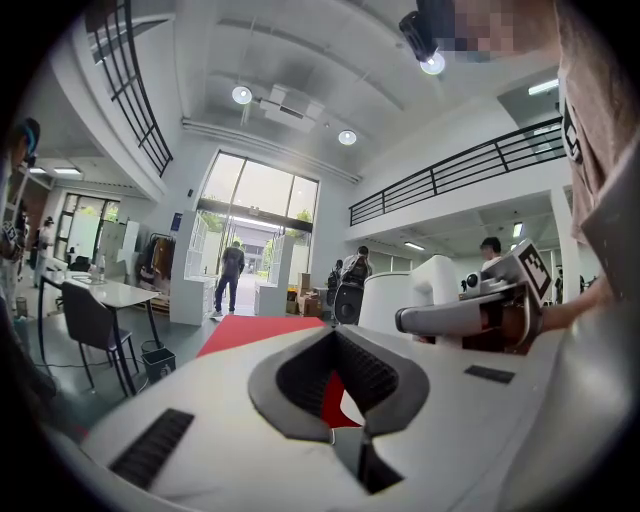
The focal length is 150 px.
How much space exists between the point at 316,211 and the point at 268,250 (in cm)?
173.1

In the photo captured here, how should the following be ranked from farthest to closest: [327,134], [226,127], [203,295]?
[327,134]
[226,127]
[203,295]

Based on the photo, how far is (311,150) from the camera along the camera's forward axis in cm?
398.0

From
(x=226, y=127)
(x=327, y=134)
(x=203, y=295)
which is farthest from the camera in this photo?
(x=327, y=134)

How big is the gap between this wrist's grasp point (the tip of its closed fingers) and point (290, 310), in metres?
3.667

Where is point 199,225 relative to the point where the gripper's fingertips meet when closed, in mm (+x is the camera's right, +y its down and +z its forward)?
(-2214, -541, 2048)

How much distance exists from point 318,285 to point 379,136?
463.9 centimetres

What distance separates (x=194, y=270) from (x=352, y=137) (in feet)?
14.886

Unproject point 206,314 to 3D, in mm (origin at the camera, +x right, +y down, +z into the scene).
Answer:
(-1967, 1008, 2003)

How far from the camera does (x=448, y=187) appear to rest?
2295 millimetres

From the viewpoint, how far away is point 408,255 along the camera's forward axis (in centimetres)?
613.4

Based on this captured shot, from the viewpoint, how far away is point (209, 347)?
16.75 inches

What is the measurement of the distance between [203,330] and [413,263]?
7.667 metres

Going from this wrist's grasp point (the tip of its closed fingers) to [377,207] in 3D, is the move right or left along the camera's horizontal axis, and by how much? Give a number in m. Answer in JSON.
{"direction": "right", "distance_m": 1.385}

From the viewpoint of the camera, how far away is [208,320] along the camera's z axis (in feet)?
6.387

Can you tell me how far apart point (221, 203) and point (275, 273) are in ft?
7.492

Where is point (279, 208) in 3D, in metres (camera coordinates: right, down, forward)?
(-1.274, -1.232, 3.937)

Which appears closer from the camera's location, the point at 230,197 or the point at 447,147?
the point at 447,147

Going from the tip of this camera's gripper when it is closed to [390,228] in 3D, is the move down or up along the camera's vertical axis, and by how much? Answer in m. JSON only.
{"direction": "up", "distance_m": 0.623}

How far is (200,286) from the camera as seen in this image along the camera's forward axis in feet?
5.992

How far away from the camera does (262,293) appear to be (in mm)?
2505

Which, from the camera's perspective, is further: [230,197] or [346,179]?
[346,179]

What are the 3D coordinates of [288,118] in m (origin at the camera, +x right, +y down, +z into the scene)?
(-0.887, -3.188, 2.801)

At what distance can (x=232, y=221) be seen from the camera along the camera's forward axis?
11.185 feet

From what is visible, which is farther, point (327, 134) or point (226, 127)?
point (327, 134)

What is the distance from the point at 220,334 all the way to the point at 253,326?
191 mm

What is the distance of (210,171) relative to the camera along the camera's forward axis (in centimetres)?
303.7
